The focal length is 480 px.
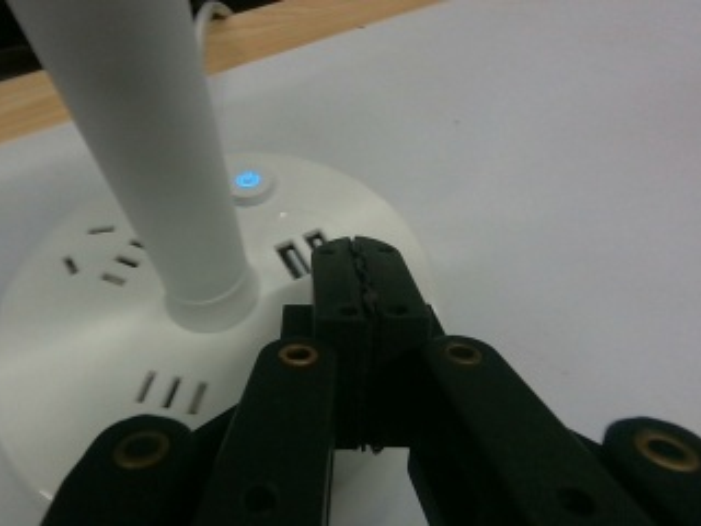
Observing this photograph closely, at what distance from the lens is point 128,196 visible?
0.083 meters

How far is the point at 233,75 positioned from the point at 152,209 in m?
0.177

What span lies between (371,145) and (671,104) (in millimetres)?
138

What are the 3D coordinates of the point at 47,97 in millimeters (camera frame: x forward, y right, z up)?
(247, -168, 92)

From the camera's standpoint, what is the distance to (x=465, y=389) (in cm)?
6.6

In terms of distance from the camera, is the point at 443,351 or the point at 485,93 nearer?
the point at 443,351

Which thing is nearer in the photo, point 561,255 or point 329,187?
point 329,187

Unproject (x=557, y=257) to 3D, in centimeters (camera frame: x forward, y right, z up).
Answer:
(17.1, 7.1, 0.2)

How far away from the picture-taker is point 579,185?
0.194 metres

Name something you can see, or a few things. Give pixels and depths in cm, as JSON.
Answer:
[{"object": "blue-lit power button", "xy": [248, 183], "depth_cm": 14.5}]

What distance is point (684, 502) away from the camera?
52 millimetres

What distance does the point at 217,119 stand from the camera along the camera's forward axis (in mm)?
217

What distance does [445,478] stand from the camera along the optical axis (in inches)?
2.64

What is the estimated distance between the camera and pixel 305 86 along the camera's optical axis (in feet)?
0.764

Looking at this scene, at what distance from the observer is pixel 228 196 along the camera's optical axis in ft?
0.320

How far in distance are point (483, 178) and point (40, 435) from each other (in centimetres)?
17.0

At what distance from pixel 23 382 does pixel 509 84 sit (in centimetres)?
23.1

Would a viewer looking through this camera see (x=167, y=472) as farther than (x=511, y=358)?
No
